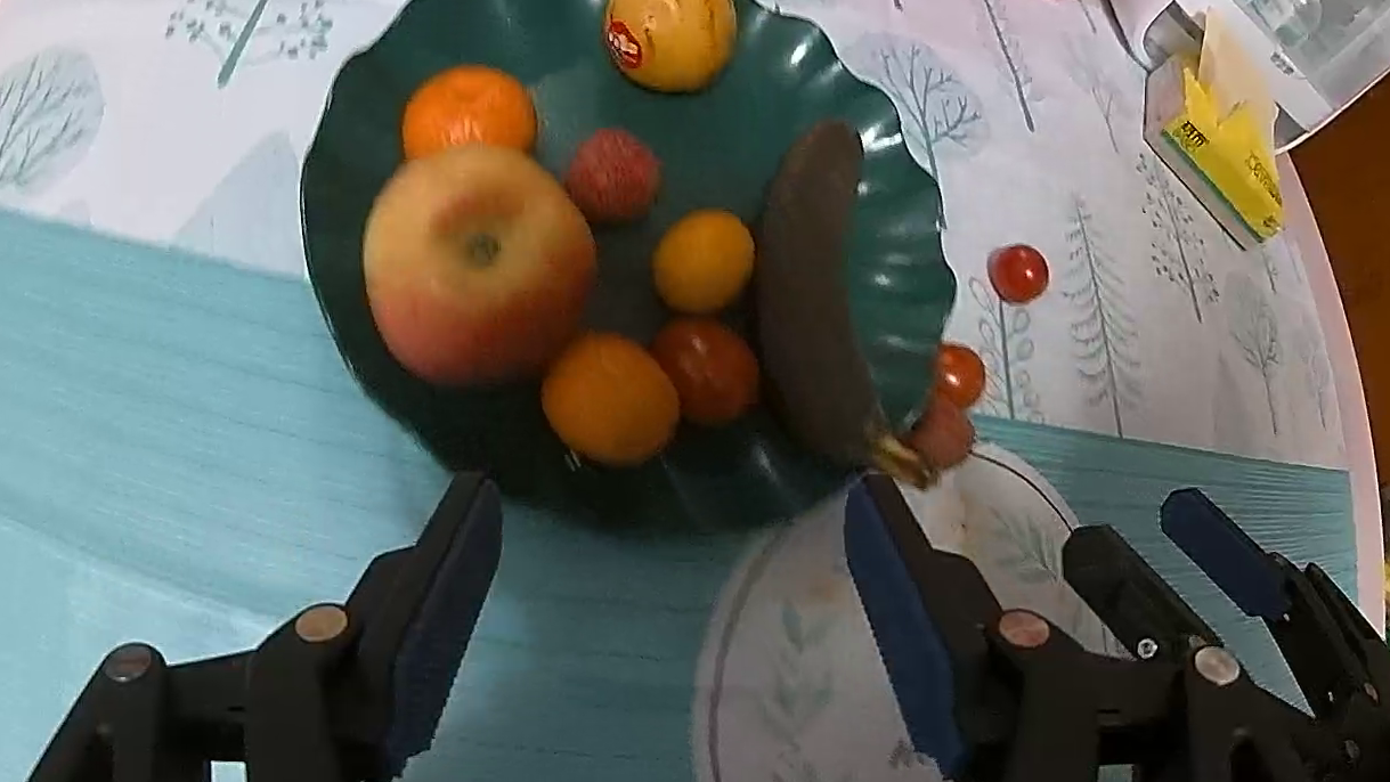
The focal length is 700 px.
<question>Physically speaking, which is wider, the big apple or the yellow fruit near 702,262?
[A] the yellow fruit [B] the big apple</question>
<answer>B</answer>
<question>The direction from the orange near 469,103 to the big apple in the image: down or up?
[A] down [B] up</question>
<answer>A</answer>
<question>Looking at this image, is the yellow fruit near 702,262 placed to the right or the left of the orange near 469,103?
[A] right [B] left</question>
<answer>A</answer>
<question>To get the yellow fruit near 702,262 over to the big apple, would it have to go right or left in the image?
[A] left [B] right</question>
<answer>A</answer>
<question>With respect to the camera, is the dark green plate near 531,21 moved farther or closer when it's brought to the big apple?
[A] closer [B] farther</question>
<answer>A</answer>
